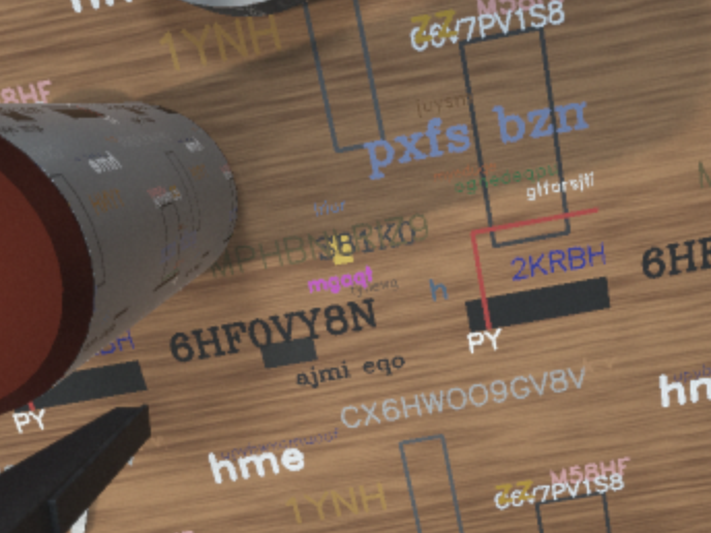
Operator: What's the camera's distance to point column 255, row 87 (millimetres)?
Robot: 254
Operator: What distance is point column 178, row 424 from the camera at (millimetres)?
Robot: 288
Operator: Next: point column 321, row 19 or point column 75, row 141, which is closer to the camera?
Robot: point column 75, row 141
Operator: Compute the depth of point column 530, row 416 in camera coordinates. (Unit: millimetres)
Robot: 272
